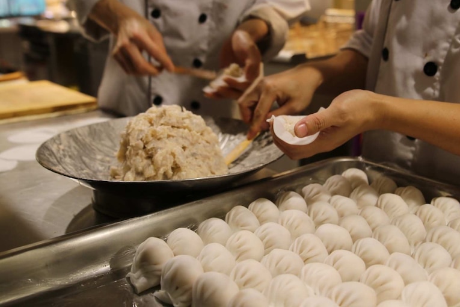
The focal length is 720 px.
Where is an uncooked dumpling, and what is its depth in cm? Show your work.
Pixel: (148, 263)
Endpoints: (136, 291), (160, 239)
Size in pixels = sqrt((160 - 136)^2 + (291 - 239)^2) = 57 px
Actual size: about 6.0 cm
Distance from the camera = focal length * actual size / size in pixels = 720 * 6.0 / 57 = 75.8 cm
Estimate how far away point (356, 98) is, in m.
0.886
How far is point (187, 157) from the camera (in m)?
0.936
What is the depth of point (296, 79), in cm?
108.6
